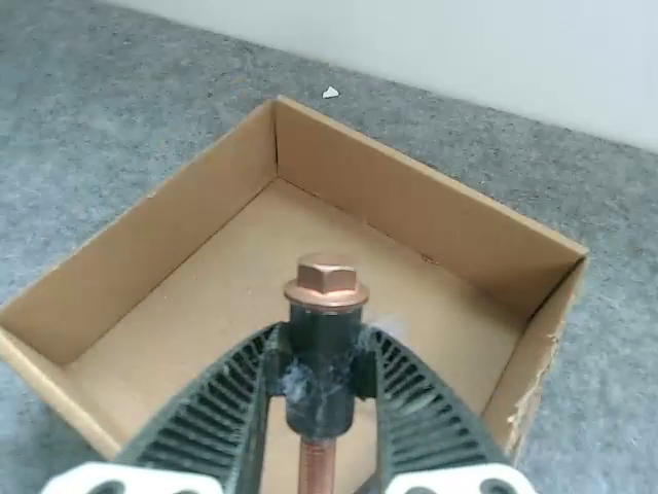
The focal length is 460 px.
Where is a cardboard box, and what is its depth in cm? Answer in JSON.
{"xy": [110, 333], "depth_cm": 20.3}
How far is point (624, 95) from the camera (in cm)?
26.8
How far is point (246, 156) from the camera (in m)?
0.22
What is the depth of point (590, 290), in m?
0.23
